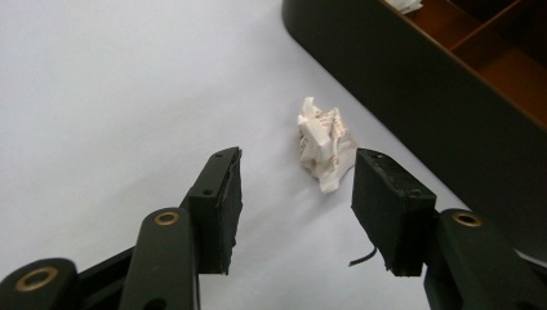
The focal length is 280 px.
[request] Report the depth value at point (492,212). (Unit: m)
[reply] approximately 0.139 m
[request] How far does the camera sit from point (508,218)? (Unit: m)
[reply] approximately 0.134 m
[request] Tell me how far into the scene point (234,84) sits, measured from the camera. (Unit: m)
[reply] approximately 0.179 m
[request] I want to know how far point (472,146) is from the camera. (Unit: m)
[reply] approximately 0.128 m
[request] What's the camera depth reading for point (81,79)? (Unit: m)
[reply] approximately 0.174 m
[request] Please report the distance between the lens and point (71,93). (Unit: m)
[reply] approximately 0.170 m
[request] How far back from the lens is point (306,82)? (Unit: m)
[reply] approximately 0.183 m
